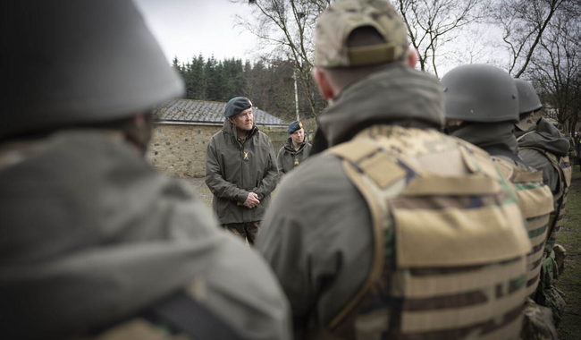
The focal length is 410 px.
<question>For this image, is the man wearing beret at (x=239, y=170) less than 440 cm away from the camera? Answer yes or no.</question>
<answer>yes</answer>
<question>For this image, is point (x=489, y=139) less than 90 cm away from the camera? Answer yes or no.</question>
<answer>no</answer>
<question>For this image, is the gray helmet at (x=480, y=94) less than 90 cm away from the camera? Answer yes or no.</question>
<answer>no</answer>
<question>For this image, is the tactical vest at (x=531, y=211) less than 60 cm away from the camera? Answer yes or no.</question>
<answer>no</answer>
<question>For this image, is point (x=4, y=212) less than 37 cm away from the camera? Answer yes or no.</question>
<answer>no</answer>
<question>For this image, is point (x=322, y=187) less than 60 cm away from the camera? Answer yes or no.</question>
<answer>no</answer>
